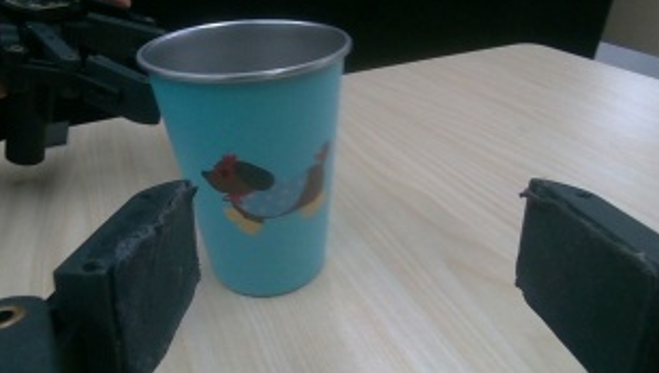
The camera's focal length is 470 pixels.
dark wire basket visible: NO
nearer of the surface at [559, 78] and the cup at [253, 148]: cup at [253, 148]
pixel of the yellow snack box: not found
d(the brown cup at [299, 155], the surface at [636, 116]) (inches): brown cup not found
